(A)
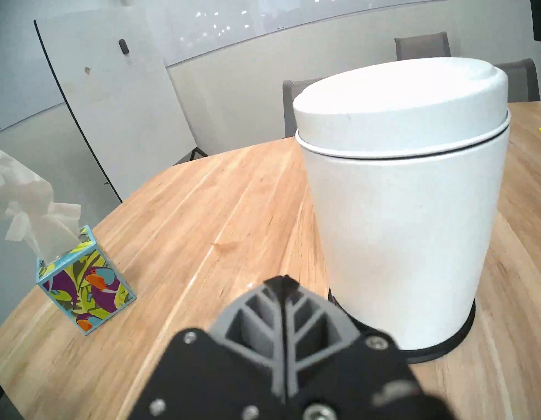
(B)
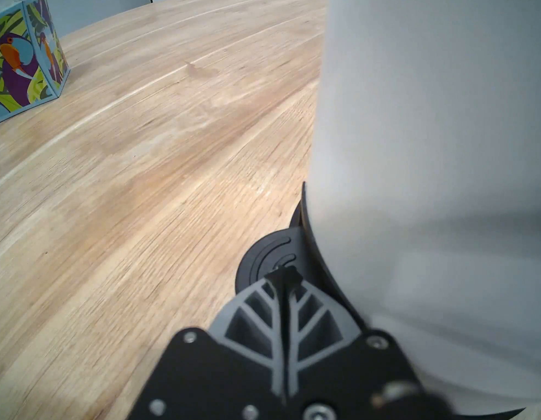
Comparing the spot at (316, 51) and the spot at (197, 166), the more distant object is the spot at (316, 51).
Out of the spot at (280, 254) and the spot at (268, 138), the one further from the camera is the spot at (268, 138).
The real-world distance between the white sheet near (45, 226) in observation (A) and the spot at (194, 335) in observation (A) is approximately 0.44m.
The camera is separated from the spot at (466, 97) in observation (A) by 0.13m.
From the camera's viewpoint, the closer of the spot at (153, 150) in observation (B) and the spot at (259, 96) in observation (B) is the spot at (153, 150) in observation (B).
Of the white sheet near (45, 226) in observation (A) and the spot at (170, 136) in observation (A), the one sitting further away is the spot at (170, 136) in observation (A).
